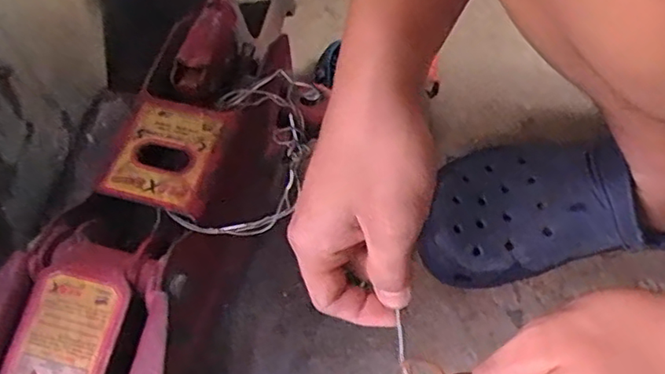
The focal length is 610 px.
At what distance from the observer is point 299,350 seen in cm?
49.7

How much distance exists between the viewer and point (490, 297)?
20.45 inches

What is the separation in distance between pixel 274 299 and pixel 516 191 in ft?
0.73

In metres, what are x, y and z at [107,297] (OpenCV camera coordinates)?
(-0.140, 0.068, 0.376)

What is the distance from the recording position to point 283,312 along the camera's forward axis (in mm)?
511

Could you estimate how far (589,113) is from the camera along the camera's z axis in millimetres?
618

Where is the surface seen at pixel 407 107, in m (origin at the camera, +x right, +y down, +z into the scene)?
(0.038, -0.040, 0.305)

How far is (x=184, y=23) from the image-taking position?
0.51 meters

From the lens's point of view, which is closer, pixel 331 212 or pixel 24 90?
pixel 331 212

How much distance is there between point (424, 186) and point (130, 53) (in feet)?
1.50

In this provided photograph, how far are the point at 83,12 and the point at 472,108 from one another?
1.301 ft

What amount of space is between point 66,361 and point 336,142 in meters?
0.21

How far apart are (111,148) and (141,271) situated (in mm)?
279

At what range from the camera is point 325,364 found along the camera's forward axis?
49.1 centimetres

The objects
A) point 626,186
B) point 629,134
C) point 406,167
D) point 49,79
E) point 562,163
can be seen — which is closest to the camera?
point 406,167

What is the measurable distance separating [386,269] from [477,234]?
19.8 cm

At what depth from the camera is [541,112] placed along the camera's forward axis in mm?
627

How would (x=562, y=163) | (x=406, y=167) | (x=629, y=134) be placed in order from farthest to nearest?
(x=562, y=163)
(x=629, y=134)
(x=406, y=167)

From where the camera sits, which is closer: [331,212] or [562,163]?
[331,212]

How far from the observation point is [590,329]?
0.905 ft

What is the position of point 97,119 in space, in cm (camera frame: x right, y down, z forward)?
(-24.5, -7.1, 63.1)

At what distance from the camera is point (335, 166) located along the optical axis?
312 mm

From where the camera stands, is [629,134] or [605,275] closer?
[629,134]
